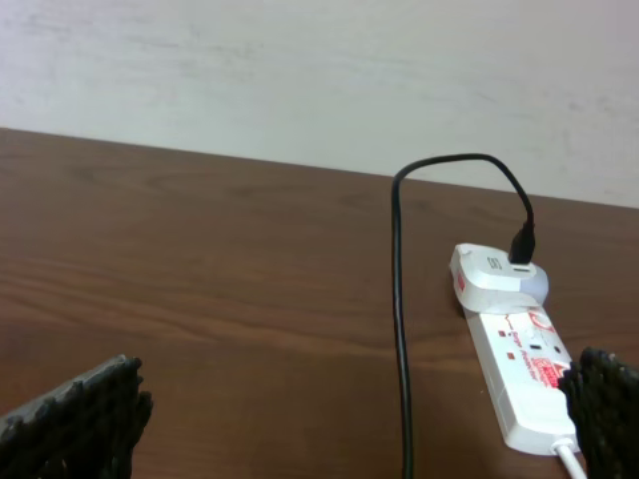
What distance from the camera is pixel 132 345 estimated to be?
0.32m

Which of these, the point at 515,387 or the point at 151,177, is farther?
the point at 151,177

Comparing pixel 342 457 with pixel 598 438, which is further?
pixel 342 457

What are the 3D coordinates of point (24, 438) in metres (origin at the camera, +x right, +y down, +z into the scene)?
(-0.044, 0.030, 0.067)

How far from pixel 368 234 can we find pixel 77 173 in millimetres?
361

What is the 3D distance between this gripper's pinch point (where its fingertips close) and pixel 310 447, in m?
0.19

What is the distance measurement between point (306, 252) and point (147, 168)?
26.8cm

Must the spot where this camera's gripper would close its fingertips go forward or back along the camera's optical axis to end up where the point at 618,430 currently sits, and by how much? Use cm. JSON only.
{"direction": "back", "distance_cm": 1.8}

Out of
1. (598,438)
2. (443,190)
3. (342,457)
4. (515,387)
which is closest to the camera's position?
(598,438)

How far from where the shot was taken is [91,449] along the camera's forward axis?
3.10 inches

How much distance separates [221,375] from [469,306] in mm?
196

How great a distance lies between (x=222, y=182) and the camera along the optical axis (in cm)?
55.1

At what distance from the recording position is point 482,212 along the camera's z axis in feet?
1.78

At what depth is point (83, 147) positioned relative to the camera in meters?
0.61

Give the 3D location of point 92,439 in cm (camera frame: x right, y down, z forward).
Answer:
(-4.0, 3.6, 7.9)

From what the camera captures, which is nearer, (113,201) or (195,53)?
(113,201)

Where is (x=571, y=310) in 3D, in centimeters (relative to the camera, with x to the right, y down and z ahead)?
(23.9, 6.7, 39.3)

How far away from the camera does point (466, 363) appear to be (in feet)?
1.06

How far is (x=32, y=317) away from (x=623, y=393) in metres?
0.37

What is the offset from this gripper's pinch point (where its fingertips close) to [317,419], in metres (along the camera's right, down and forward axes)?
(-0.006, 0.080, 0.179)

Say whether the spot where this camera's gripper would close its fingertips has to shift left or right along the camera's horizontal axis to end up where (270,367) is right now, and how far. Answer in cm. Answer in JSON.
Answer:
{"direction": "left", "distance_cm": 3.9}

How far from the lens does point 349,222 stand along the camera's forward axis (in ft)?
1.60

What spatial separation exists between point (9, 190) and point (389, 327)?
17.34 inches

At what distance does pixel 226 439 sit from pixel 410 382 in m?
0.13

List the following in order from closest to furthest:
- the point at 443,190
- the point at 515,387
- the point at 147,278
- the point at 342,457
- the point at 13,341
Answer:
the point at 342,457, the point at 515,387, the point at 13,341, the point at 147,278, the point at 443,190

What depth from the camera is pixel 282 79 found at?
56.0 centimetres

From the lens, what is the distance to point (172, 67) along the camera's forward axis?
56.3cm
